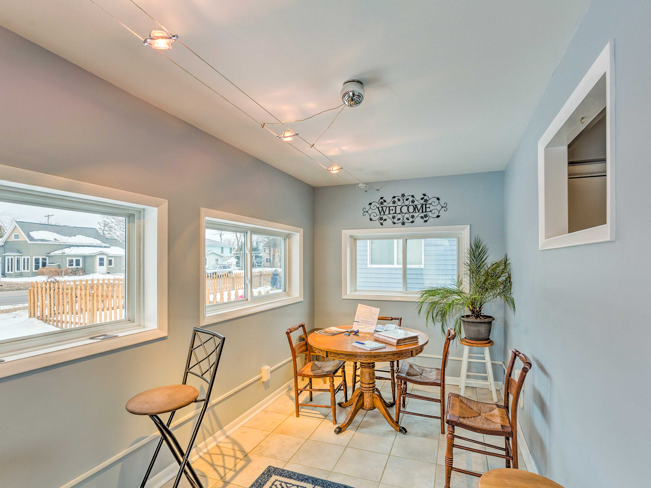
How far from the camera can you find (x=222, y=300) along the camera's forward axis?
330 cm

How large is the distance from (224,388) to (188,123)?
2.19 m

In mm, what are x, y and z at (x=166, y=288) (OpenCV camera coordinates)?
(-1124, 317, 2416)

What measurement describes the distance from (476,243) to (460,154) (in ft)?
3.90

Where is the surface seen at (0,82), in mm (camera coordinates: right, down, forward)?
(-1477, -735, 1551)

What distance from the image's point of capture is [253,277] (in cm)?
382

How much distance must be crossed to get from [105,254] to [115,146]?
0.69 m

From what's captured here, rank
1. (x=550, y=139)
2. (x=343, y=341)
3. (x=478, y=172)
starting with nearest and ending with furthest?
(x=550, y=139) → (x=343, y=341) → (x=478, y=172)

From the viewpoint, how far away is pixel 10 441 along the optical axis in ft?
5.12

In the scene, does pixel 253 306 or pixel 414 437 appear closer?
pixel 414 437

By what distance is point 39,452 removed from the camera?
5.45ft

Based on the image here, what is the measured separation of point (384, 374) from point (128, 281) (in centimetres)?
333

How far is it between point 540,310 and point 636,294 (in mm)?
1313

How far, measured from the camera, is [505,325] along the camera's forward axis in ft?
12.9

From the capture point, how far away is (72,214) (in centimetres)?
203

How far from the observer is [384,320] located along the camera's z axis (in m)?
4.17

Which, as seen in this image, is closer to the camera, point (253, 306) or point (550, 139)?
point (550, 139)

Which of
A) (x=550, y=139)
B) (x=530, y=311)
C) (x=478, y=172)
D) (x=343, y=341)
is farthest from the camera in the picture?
(x=478, y=172)

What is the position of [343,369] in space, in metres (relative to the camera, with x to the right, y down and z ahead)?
(0.18, 1.26, 3.46)

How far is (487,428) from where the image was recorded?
2.11 metres

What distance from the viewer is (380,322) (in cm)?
442

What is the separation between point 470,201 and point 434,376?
7.32 feet

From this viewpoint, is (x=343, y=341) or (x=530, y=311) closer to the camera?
(x=530, y=311)
